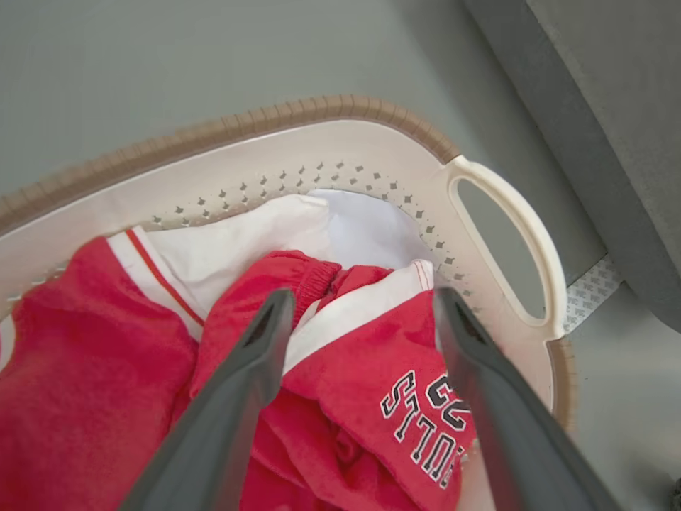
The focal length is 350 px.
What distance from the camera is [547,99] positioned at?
0.341 meters

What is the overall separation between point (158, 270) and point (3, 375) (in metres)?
0.078

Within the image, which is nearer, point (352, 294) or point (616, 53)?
point (352, 294)

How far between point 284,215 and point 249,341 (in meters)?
0.160

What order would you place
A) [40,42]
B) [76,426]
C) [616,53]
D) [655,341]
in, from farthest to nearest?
1. [655,341]
2. [40,42]
3. [616,53]
4. [76,426]

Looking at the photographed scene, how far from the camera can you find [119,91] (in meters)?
0.313

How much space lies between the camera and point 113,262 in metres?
0.179

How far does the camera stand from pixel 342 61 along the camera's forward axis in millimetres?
379

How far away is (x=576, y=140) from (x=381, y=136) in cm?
25.1

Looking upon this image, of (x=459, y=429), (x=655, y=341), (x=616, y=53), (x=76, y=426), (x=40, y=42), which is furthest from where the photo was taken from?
(x=655, y=341)

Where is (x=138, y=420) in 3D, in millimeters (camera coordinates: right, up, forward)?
(-94, -77, 159)

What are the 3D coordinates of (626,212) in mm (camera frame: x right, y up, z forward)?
(273, 41, 313)

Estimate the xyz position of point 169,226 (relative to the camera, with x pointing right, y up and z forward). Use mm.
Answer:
(-100, 17, 206)

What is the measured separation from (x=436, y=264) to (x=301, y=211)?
0.102 m

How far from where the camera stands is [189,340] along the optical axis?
191 mm

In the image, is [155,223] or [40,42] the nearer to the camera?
[155,223]

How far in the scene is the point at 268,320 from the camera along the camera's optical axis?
0.095m

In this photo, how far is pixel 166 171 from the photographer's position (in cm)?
16.8

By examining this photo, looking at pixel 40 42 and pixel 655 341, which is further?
pixel 655 341

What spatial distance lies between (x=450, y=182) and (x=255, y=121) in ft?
0.364

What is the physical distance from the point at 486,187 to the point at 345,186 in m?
0.098

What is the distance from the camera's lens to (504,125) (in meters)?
0.412

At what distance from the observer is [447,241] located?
22.4 centimetres
